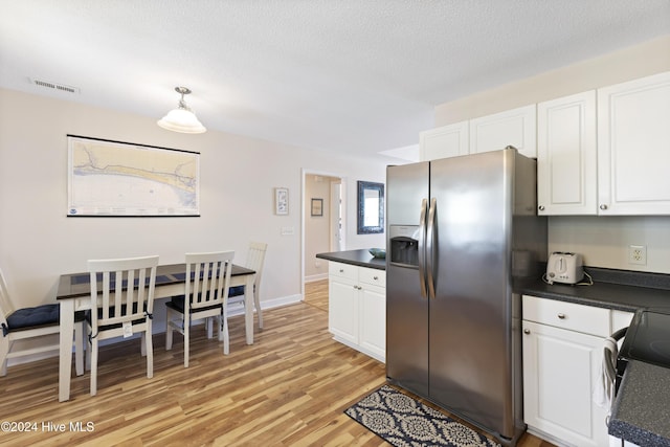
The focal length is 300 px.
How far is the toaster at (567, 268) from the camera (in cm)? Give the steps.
Edges: (546, 270), (583, 270)
True span ≈ 24.2 cm
Apparent span = 583 - 546 = 37 px
Distance = focal length · true span / apparent span = 300 · 24.2 / 37 = 196.2 cm
